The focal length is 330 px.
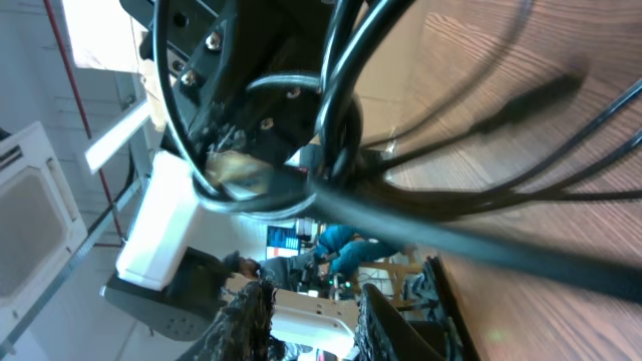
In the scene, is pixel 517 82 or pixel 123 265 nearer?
pixel 123 265

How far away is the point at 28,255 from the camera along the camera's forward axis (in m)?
2.422

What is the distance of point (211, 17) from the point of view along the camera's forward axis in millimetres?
153

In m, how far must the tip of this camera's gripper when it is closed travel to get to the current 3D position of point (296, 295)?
0.374

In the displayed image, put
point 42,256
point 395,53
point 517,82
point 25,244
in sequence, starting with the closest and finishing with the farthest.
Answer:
1. point 517,82
2. point 395,53
3. point 25,244
4. point 42,256

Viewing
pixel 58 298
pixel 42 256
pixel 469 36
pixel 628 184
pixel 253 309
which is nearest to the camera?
pixel 253 309

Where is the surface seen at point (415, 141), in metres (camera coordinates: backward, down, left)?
(-0.708, -0.081, -0.212)

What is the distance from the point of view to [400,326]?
66 millimetres

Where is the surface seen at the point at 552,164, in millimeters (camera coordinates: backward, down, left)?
(-329, -14, -239)

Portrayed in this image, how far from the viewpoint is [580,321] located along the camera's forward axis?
0.933 ft

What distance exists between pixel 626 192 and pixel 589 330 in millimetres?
121

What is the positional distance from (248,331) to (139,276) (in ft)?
1.138

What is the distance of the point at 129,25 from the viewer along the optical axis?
0.755 metres

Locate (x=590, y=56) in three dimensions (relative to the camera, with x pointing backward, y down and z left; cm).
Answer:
(-29.4, -11.2, -24.9)

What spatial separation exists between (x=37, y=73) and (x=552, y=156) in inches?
158.19

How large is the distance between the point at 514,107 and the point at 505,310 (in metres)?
0.243

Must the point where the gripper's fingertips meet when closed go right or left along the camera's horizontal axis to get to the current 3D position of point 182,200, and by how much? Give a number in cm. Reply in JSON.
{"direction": "left", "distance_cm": 13.0}

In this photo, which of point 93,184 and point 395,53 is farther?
point 93,184

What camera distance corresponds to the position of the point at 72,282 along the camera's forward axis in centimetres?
329.4

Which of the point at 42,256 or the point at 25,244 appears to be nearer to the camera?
the point at 25,244

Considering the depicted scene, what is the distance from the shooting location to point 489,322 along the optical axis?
40.8 centimetres

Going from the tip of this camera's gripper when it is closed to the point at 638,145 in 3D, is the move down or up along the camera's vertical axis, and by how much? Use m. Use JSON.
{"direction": "up", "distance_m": 0.060}

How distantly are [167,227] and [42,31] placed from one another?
3.865 meters

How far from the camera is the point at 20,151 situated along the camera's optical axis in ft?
7.340

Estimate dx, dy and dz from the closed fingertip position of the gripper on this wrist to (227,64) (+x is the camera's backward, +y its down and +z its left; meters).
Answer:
(-0.022, -0.076, 0.032)

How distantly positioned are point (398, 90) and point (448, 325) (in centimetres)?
58.4

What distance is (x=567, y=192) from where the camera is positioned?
30.7cm
